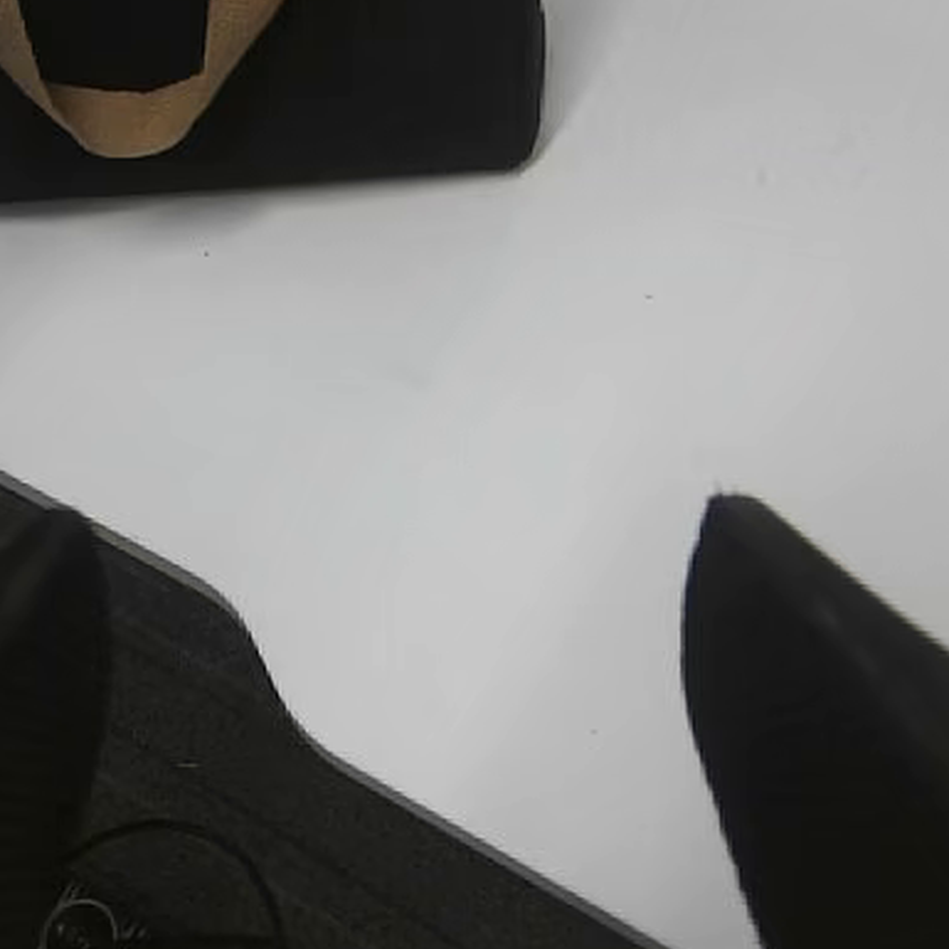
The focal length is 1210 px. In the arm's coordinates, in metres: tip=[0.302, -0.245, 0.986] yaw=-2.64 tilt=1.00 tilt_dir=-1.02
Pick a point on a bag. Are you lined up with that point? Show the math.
Bag: pixel (358, 25)
Going straight down, the gripper lands at: (453, 911)
Offset right in the picture ~ -0.019 m
Offset up in the picture ~ 0.230 m
Picture right, in the arm's axes = (cos(yaw), sin(yaw)) = (cos(-2.64), sin(-2.64)) = (-0.877, -0.481)
Picture up, in the arm's axes = (-sin(yaw), cos(yaw)) = (0.481, -0.877)
Move = offset right * picture right + offset up * picture up = -0.019 * (-0.877, -0.481) + 0.230 * (0.481, -0.877) = (0.127, -0.193) m
Goal = tip + move = (0.302, -0.245) + (0.127, -0.193) = (0.429, -0.438) m
Length of the move = sqrt(0.127**2 + (-0.193)**2) = 0.231 m
Lined up (within 0.02 m)? 0.231 >= 0.02, so no
